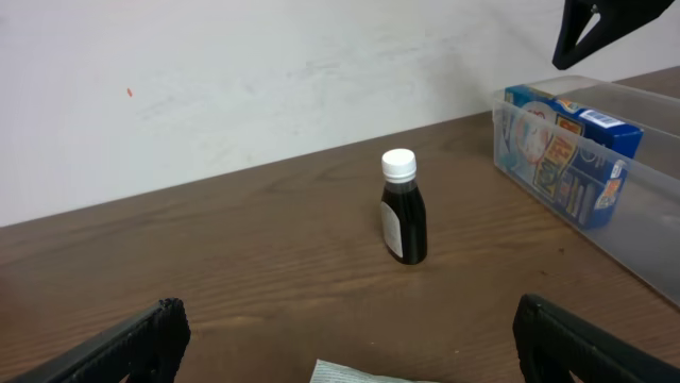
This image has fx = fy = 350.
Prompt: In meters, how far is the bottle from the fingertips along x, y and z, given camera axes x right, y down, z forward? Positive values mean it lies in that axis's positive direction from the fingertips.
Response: (0.055, -0.020, 0.218)

